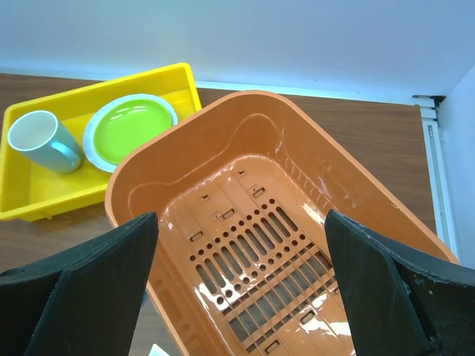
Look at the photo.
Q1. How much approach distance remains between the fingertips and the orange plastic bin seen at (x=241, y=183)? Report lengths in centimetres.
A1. Around 23.9 centimetres.

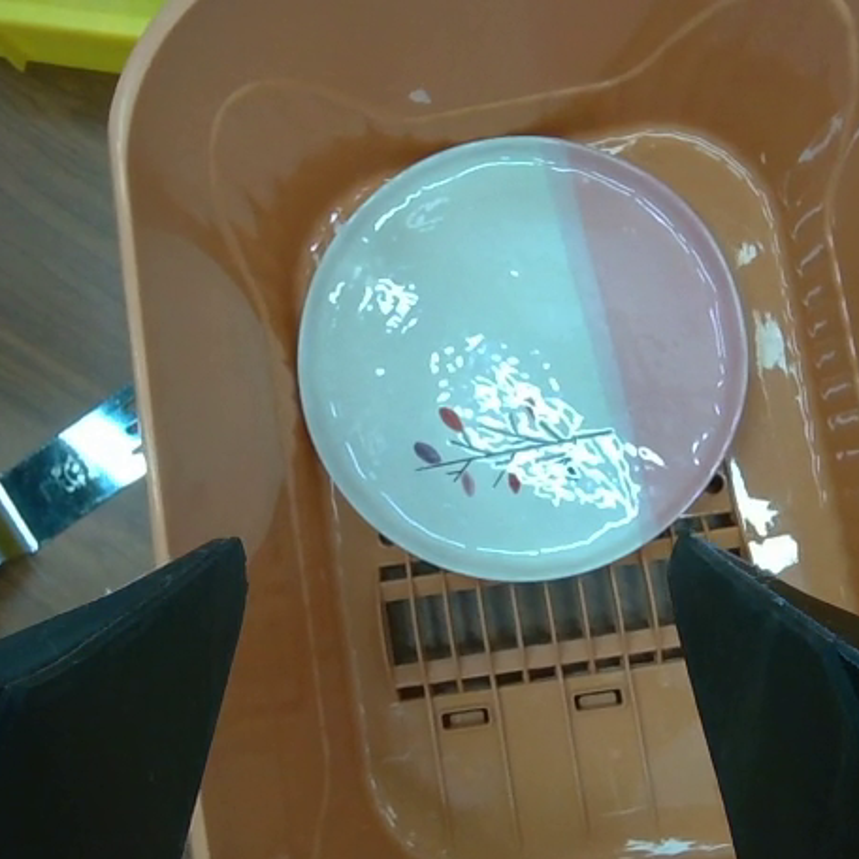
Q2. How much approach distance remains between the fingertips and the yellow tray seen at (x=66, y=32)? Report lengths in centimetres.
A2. Around 30.8 centimetres.

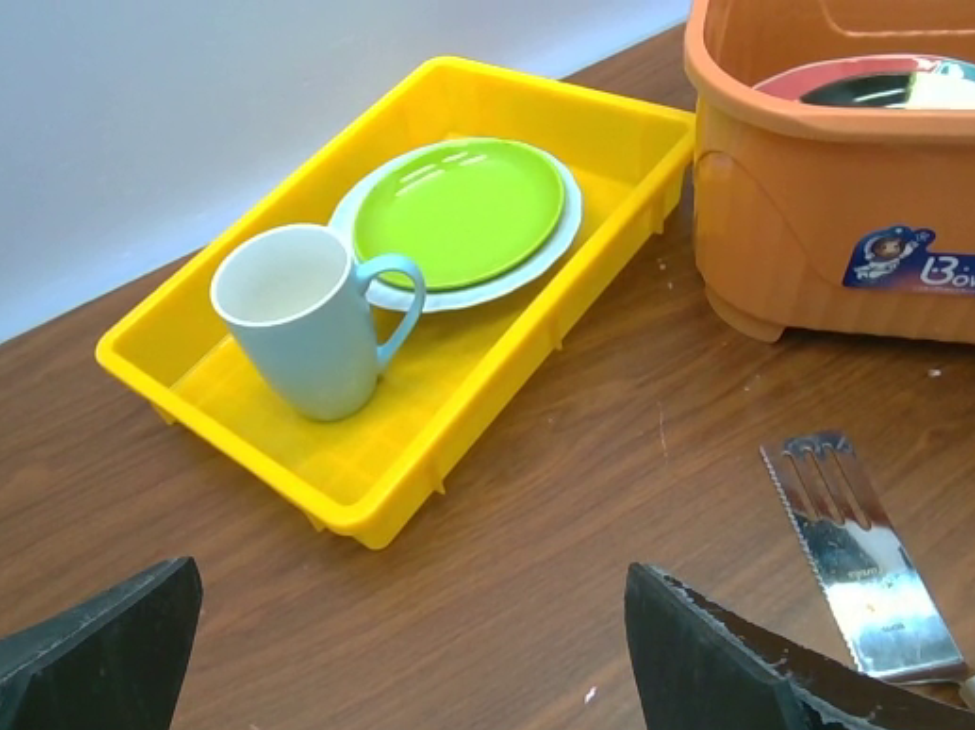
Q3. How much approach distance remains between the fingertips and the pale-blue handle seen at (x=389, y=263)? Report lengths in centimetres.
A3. Around 27.5 centimetres.

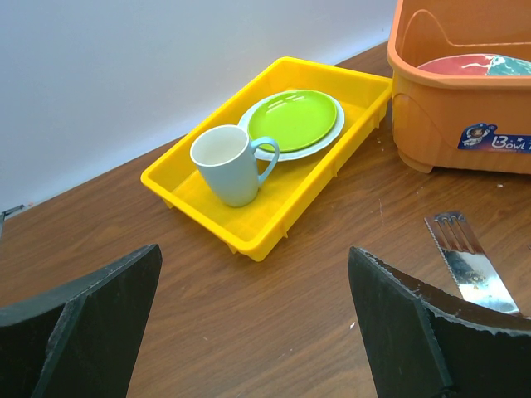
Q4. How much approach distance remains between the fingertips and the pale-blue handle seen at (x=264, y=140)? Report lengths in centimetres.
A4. Around 27.0 centimetres.

